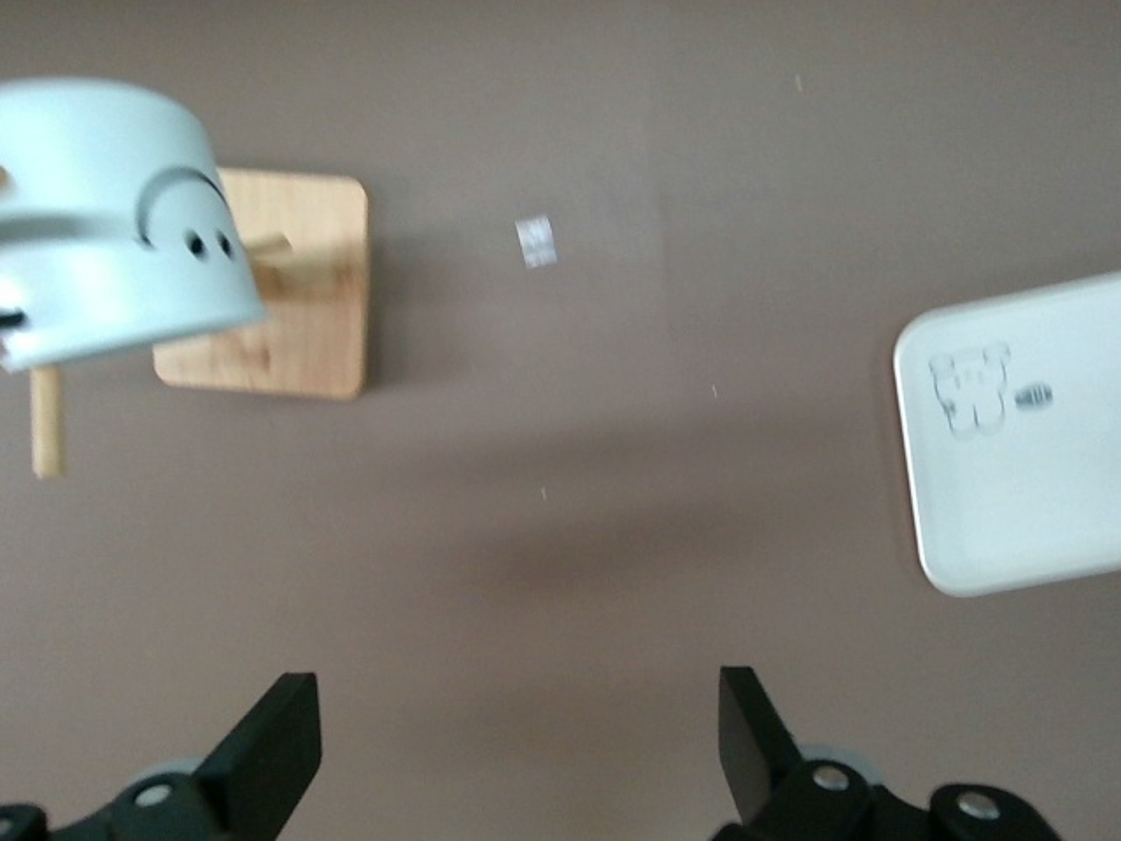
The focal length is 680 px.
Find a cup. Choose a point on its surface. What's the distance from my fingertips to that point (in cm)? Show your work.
Where the fingertips would meet: at (523, 684), depth ≈ 16.4 cm
Cup: at (105, 211), depth ≈ 22.9 cm
Forward = object depth − fingertip depth = 22.9 − 16.4 = 6.5 cm
Right of the fingertips ≈ -14.7 cm
Down from the fingertips ≈ -13.6 cm
Total distance = √(forward² + right² + down²) = √(6.5² + (-14.7)² + (-13.6)²) = 21.1 cm
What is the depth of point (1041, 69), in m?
0.468
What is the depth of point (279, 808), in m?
0.129
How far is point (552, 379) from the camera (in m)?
0.515
